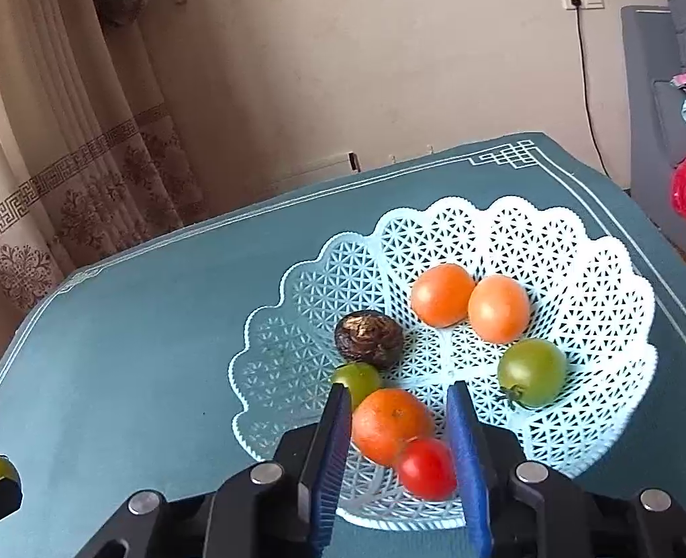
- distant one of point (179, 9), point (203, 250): point (179, 9)
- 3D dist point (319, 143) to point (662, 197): 1.316 meters
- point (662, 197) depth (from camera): 1.201 meters
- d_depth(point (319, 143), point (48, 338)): 0.996 meters
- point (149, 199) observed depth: 1.113 meters
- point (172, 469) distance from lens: 0.238 meters
